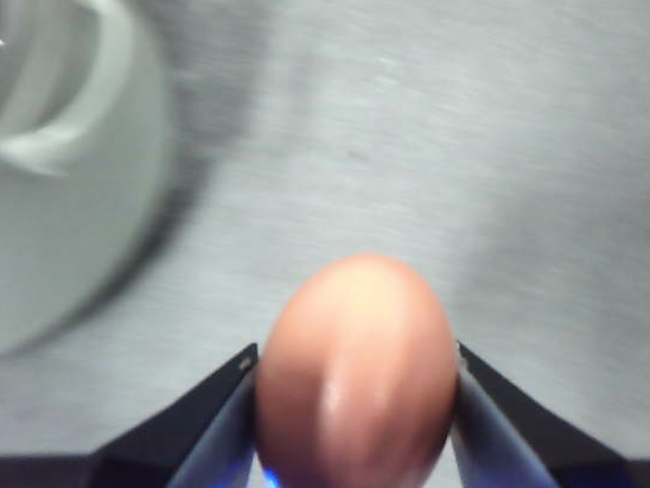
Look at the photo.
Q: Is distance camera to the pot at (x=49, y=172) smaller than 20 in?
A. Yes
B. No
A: A.
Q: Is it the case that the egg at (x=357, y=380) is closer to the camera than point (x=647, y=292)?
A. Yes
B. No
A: A.
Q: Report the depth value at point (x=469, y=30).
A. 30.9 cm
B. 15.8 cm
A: A.
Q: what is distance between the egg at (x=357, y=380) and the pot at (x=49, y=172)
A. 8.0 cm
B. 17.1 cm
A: B.
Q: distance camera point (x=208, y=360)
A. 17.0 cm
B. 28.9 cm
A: B.
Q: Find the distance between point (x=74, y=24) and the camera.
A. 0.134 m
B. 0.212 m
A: B.
